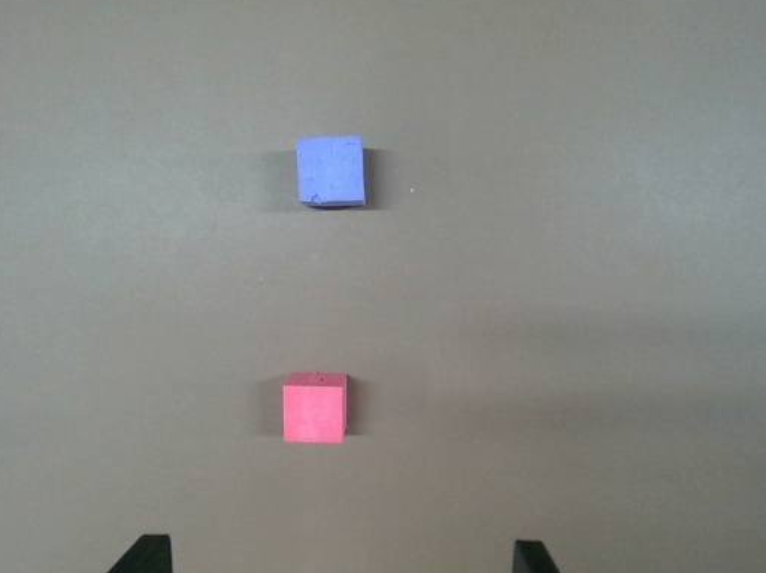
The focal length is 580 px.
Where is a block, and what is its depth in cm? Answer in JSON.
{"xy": [330, 160], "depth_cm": 53.7}
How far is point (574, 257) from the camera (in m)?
0.61
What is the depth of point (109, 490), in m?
0.66
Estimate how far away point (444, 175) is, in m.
0.60
